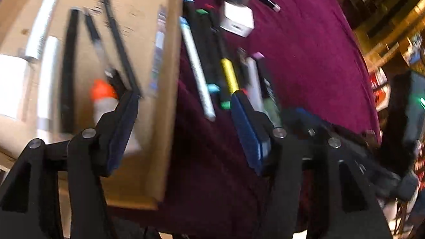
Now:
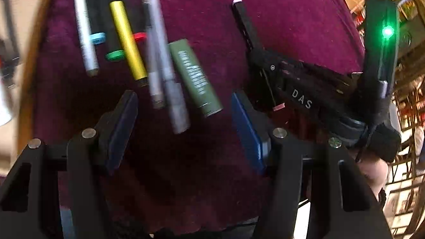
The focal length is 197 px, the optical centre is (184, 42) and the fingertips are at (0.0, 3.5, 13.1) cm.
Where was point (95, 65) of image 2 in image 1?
[212, 111]
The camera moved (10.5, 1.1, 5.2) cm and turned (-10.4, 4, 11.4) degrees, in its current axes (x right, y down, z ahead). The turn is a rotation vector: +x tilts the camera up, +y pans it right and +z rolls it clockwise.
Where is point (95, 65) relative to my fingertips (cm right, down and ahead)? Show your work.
In image 1: (212, 111)
Lens distortion: too large to triangulate
Depth ≈ 16.1 cm
Right of the camera ≈ -7.9 cm
Down from the camera ≈ 2.0 cm
From the fingertips = (right, down, depth) − fingertips = (-7.9, 2.0, 16.1) − (0.0, 3.5, 13.1) = (-7.9, -1.5, 3.0) cm
Between the fingers? no
